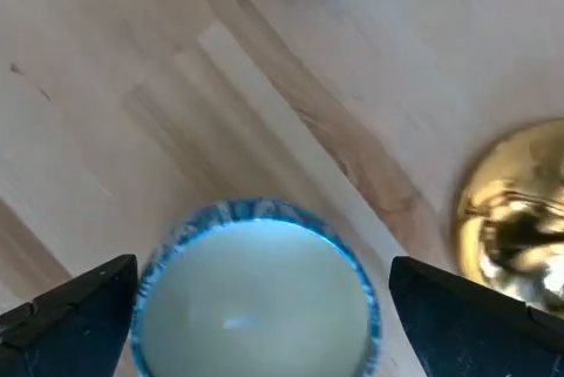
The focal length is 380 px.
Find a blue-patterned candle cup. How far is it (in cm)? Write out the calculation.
Pixel: (256, 335)
Endpoints: (135, 310), (378, 310)
Apparent size = 378 − 135 = 243 px
Physical size ≈ 6.2 cm
Distance from the camera = focal length × physical size ÷ apparent size = 380 × 6.2 ÷ 243 = 9.7 cm
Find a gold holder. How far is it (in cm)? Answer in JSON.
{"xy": [529, 224], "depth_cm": 11.1}
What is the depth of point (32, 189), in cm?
11.9
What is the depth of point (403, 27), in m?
0.11
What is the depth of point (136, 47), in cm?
11.5
